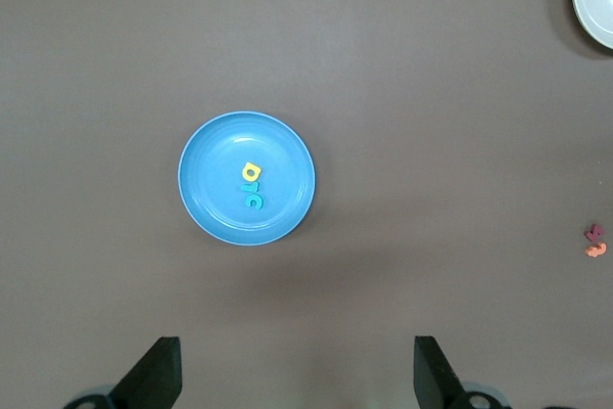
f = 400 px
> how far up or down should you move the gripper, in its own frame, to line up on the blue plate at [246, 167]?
Move 66 millimetres up.
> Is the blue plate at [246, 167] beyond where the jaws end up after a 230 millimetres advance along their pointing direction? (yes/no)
Yes
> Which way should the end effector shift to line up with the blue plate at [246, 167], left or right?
The answer is left.
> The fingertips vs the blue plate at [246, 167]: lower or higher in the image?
In the image, the fingertips appear lower than the blue plate at [246, 167].
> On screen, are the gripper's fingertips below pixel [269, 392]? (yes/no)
No.
